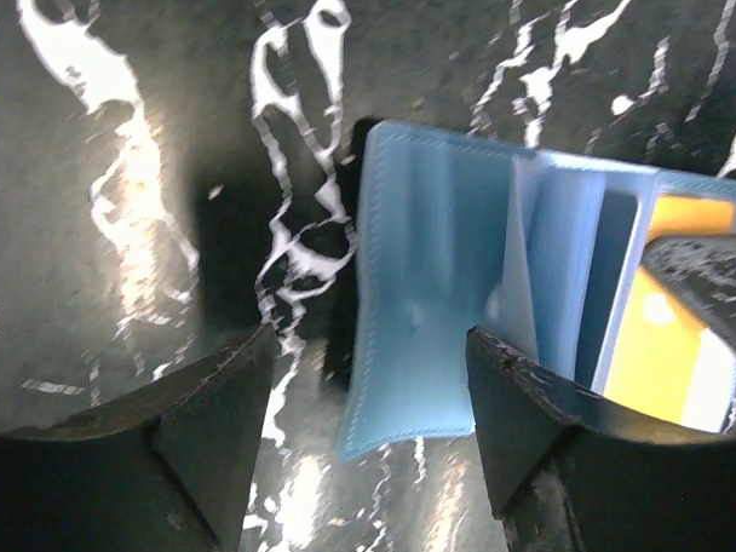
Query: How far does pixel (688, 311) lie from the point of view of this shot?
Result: 5.7 inches
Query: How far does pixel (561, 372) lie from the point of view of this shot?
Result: 5.4 inches
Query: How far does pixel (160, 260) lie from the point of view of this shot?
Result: 5.4 inches
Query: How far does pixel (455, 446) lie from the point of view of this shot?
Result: 7.2 inches
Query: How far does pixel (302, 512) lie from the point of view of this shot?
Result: 7.0 inches
